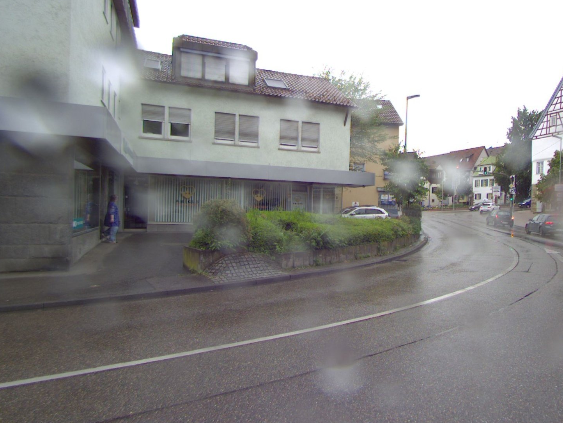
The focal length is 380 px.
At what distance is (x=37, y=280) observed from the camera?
817 cm

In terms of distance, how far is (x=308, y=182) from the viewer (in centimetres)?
2105

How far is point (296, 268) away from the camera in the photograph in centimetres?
1030

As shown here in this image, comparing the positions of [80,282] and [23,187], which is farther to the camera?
[23,187]

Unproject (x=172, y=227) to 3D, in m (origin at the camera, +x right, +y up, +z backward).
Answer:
(-5.08, -0.70, -18.46)

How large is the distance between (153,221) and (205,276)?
1028cm

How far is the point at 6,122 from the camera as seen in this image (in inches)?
326

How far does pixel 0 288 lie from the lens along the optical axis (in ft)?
28.9

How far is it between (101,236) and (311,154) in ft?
35.0

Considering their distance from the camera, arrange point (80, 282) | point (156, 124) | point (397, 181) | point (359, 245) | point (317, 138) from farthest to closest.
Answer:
point (156, 124), point (317, 138), point (397, 181), point (359, 245), point (80, 282)

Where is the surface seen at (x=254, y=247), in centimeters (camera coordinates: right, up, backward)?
(-70, -92, -1016)

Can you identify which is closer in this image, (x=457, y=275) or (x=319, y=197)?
(x=457, y=275)

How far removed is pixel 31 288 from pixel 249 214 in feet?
17.0

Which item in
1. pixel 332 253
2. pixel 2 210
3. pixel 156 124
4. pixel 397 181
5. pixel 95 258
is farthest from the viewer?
pixel 156 124

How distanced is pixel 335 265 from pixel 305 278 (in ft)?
3.20

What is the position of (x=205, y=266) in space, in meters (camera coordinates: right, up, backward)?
(-1.78, -1.25, -9.21)

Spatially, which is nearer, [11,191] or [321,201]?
[11,191]

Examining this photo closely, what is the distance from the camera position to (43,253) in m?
9.01

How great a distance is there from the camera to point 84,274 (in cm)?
872

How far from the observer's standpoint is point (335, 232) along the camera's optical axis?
11.9m

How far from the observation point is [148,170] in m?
18.1

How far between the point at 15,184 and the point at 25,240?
46.9 inches

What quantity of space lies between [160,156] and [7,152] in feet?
28.7
